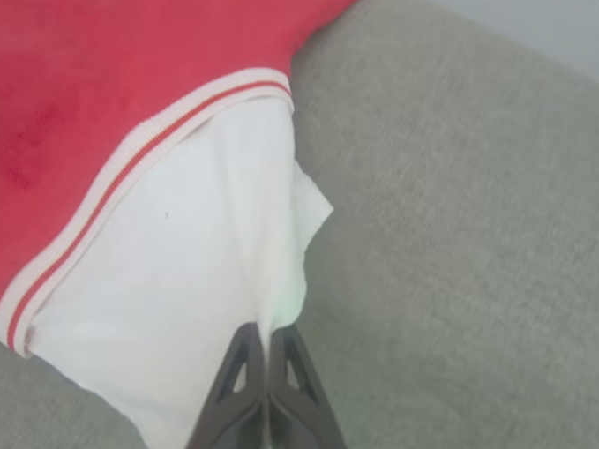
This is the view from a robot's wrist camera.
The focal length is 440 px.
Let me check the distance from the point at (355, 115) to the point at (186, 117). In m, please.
About 0.094 m, straight-line.
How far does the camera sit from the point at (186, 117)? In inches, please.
Roughly 7.5 in from the viewpoint.
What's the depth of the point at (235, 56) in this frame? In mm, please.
212 mm.
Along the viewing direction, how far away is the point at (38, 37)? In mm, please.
200 mm from the camera.
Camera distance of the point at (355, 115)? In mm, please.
Somewhere near 240 mm.
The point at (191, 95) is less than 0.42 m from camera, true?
Yep.
